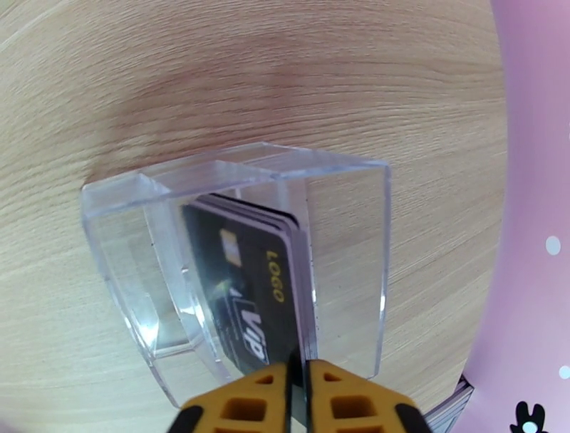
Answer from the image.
(1) Report the depth value at the credit cards at <246, 285>. Round it. Don't use digits.
Solution: ten centimetres
(2) Pixel <423, 362> and pixel <241, 80>: which is further from the camera?
Solution: pixel <423, 362>
(3) Measure the straight-line distance from pixel <449, 165> to the credit cards at <246, 285>. Round it. Don't use digits.
Solution: sixteen centimetres
(4) Is pixel <121, 374> more than 29 centimetres from where the picture was taken? Return a boolean.
Solution: false
(5) what is distance between pixel <121, 374> and pixel <322, 366>
Round it. Don't use digits.
Solution: fifteen centimetres
